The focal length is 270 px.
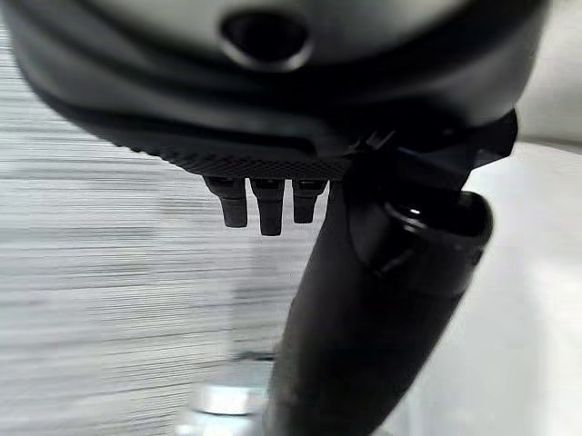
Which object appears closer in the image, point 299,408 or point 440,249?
point 440,249

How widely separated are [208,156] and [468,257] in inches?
3.02

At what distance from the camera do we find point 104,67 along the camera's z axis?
0.169 feet

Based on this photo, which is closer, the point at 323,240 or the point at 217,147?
the point at 217,147

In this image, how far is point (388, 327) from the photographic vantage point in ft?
0.287

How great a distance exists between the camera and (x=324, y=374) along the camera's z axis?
4.07 inches

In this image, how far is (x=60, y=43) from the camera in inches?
1.84

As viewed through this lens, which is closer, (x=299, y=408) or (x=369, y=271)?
(x=369, y=271)

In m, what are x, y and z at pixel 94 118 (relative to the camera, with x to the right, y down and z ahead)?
(-0.046, -0.024, 0.061)

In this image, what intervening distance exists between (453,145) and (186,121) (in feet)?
0.224

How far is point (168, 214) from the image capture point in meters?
0.615

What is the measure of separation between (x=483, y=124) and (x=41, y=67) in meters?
0.103

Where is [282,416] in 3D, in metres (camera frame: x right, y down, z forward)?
(-0.010, 0.085, 0.124)

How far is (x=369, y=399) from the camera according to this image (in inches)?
4.14

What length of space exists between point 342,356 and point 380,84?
0.085 metres

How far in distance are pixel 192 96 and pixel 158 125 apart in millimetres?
12

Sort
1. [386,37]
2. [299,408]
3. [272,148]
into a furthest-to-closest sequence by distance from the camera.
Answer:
1. [299,408]
2. [272,148]
3. [386,37]

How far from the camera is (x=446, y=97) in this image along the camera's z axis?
60 mm

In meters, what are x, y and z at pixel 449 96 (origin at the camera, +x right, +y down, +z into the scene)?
(0.032, -0.029, 0.060)

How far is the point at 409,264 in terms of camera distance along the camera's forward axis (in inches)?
3.16

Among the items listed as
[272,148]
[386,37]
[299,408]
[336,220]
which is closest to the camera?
[386,37]

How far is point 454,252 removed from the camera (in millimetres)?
76

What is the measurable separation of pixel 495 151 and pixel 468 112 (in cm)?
3.2
